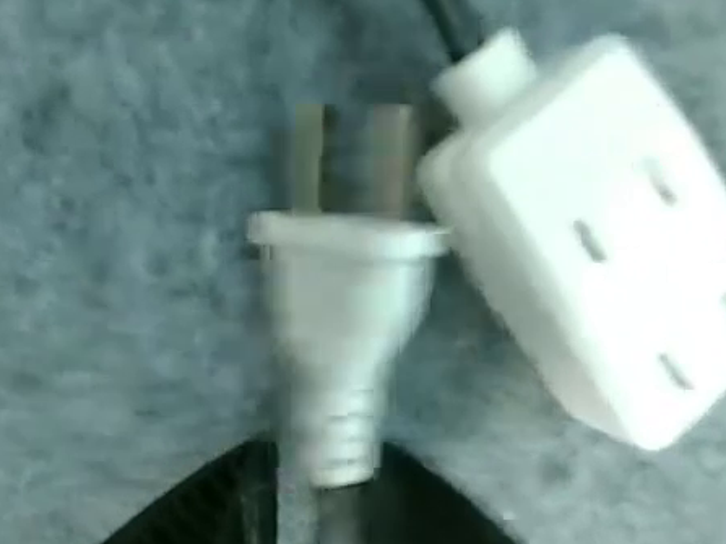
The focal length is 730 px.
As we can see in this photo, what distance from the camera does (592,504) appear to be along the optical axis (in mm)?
118

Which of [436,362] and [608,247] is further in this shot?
[436,362]

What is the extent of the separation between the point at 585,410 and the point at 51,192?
80mm

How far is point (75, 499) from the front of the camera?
0.11m

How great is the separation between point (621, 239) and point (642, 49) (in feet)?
0.09

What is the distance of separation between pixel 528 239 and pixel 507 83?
0.81 inches

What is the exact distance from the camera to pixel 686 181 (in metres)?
0.09

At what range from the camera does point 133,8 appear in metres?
0.10

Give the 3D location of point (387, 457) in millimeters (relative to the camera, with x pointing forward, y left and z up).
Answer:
(111, -4, -28)

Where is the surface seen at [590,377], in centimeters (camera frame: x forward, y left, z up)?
(9.6, -3.0, -1.4)

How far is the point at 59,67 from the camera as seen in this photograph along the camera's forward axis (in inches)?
3.80

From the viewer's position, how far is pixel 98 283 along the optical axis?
104 millimetres

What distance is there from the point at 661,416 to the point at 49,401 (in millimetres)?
86

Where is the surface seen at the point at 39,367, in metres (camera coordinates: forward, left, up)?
(0.106, 0.047, -0.014)

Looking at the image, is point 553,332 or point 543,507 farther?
point 543,507

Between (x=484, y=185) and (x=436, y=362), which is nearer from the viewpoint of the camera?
(x=484, y=185)

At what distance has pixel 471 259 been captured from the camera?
10.3 centimetres

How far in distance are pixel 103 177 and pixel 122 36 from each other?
19mm

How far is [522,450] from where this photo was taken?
0.12 m

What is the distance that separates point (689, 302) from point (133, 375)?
0.08 m

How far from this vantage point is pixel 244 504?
104 mm
